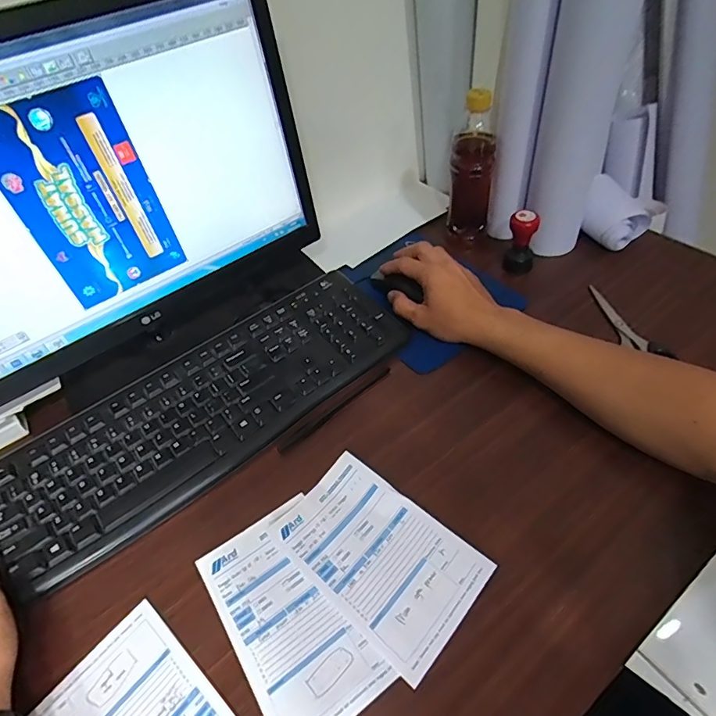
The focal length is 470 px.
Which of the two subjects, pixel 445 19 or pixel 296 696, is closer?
pixel 296 696

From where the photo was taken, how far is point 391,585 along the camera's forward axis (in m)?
0.37

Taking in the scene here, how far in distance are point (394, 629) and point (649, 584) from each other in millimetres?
197

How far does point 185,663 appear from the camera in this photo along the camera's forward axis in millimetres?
349

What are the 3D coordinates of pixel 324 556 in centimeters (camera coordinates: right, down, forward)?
(-2.8, 16.5, 39.0)

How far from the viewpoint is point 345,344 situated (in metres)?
0.52

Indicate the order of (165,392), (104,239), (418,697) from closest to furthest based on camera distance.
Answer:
(418,697) < (104,239) < (165,392)

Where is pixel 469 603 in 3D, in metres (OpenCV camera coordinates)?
(0.084, 0.185, 0.354)

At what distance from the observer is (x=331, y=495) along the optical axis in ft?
1.40

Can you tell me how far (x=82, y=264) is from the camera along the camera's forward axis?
1.402 feet

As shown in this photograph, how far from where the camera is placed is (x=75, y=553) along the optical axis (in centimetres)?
40.0

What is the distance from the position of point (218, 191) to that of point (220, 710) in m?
0.59

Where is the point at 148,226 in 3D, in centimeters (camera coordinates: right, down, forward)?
(-19.9, -12.5, 44.5)

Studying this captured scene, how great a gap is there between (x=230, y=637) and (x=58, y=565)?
0.538 ft

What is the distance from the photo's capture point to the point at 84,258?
425 mm

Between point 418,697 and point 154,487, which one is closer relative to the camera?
point 418,697

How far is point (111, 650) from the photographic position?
0.36 metres

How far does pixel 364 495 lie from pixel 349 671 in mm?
132

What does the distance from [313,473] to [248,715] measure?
7.29 inches

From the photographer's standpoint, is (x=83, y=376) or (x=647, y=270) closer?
(x=83, y=376)

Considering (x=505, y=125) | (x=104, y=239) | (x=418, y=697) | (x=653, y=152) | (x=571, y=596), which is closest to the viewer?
(x=418, y=697)

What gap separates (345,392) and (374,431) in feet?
0.18

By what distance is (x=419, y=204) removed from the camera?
2.408ft
